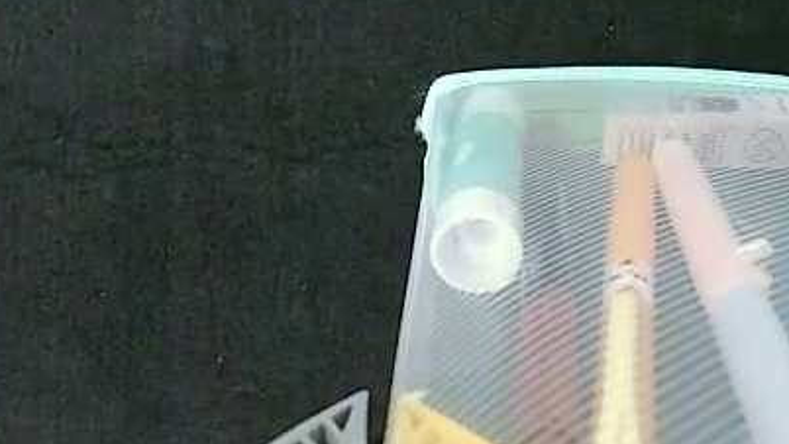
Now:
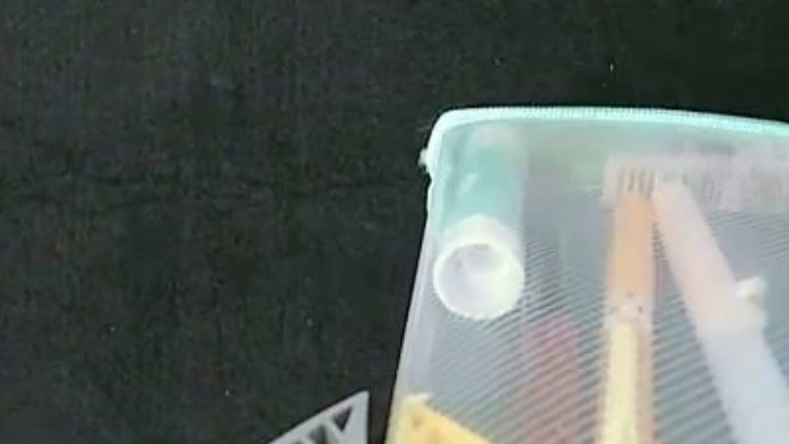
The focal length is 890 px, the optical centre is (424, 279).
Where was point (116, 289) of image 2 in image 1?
[105, 254]
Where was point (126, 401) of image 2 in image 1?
[116, 369]
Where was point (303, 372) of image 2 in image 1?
[297, 339]
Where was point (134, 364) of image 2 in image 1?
[124, 330]
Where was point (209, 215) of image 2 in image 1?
[200, 177]
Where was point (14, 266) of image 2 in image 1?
[0, 229]
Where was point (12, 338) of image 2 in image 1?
out of view
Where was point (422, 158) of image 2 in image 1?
[418, 125]
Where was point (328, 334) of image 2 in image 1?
[324, 301]
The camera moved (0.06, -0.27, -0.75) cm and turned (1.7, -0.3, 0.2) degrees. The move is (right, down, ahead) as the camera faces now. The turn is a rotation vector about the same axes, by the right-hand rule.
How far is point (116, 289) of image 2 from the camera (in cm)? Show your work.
Match in image 1: (105, 254)
Lens distortion: small
Without the rotation = (105, 254) rotated by (-1.7, 0.3, -0.2) degrees = (110, 282)
Shift in y = 282 − 289 = -7 px, too small to triangulate
Estimated depth ≈ 27.6 cm
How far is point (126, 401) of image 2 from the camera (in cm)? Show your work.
Match in image 1: (116, 369)
Lens distortion: small
Without the rotation = (116, 369) rotated by (-1.7, 0.3, -0.2) degrees = (121, 397)
Shift in x = 121 − 126 = -5 px, too small to triangulate
Estimated depth ≈ 27.3 cm
